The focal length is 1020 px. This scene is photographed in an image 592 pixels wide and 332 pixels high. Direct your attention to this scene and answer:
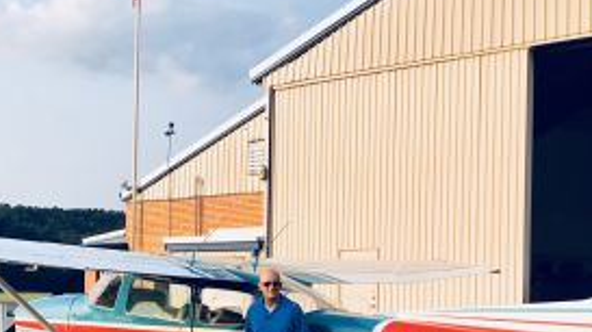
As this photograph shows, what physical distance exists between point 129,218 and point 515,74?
1682 centimetres

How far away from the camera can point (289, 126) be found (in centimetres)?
2040

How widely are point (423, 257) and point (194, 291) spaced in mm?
8505

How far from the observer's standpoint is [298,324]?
8.76 metres

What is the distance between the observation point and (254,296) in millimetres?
9484

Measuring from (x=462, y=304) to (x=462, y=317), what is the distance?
26.2 ft

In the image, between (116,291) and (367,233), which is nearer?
(116,291)

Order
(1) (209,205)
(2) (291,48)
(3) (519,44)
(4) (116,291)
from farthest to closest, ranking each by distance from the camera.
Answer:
(1) (209,205) > (2) (291,48) > (3) (519,44) > (4) (116,291)

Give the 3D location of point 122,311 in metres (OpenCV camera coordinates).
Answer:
(-1.73, 1.44, 9.97)

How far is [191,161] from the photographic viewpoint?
2761cm

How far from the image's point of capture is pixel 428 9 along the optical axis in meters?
17.8

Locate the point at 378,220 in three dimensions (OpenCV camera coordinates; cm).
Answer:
(148, 99, 1845)

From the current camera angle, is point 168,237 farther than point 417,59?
Yes

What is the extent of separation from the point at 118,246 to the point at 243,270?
2870 centimetres

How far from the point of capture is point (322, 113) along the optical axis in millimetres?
19761

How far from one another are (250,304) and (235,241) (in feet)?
46.5

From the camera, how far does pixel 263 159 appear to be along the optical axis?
71.1 ft

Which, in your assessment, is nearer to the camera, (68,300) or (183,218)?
(68,300)

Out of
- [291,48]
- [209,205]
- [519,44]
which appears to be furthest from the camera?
[209,205]

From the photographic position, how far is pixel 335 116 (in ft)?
63.9

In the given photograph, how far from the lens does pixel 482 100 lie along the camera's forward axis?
1703cm

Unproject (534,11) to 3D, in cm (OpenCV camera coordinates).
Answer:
(373, -240, 1633)

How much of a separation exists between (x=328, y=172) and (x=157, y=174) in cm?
1087
